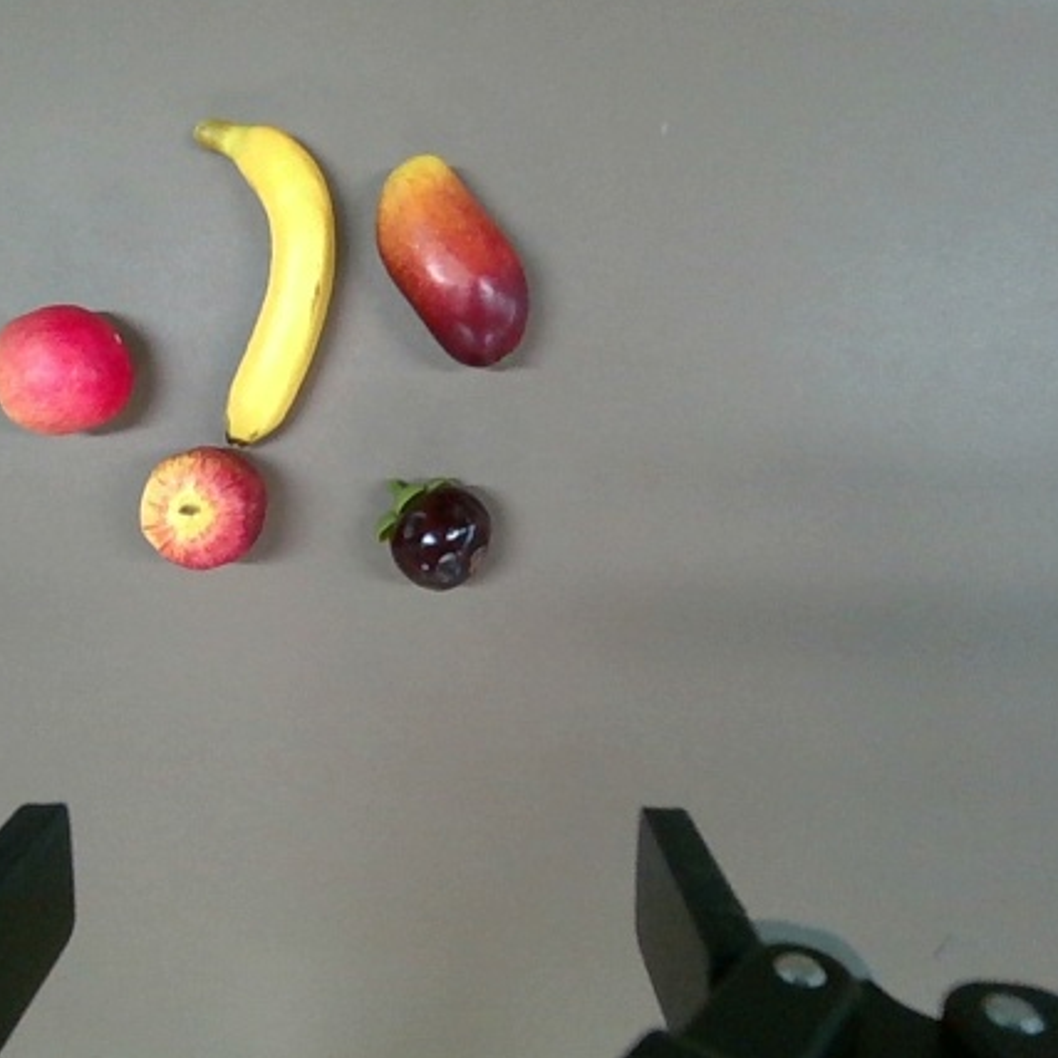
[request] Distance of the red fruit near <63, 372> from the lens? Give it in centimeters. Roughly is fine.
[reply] 53 centimeters
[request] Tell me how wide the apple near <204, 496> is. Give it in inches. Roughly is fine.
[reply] 3 inches
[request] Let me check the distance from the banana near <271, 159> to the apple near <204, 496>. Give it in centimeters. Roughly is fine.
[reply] 19 centimeters
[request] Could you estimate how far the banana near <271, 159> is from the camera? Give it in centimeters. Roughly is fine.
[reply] 54 centimeters
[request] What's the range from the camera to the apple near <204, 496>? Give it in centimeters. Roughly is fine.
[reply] 54 centimeters
